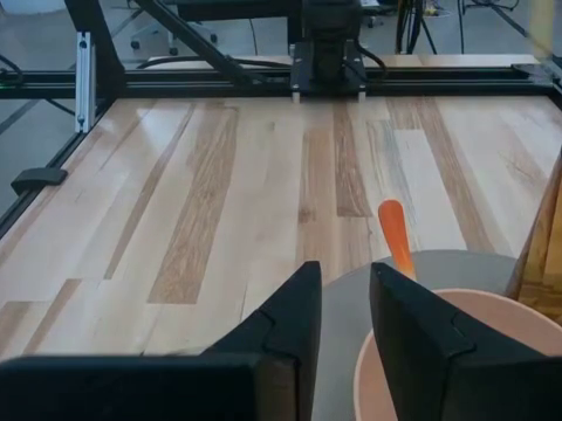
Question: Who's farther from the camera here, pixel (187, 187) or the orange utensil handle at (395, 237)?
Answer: pixel (187, 187)

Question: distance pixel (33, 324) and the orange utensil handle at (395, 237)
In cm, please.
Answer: 31.7 centimeters

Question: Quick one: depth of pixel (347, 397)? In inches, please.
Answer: 10.7 inches

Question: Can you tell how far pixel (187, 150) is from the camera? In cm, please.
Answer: 53.6 centimeters

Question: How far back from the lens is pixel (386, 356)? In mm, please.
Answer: 87 millimeters

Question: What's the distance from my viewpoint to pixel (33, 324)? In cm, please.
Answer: 34.4 centimeters

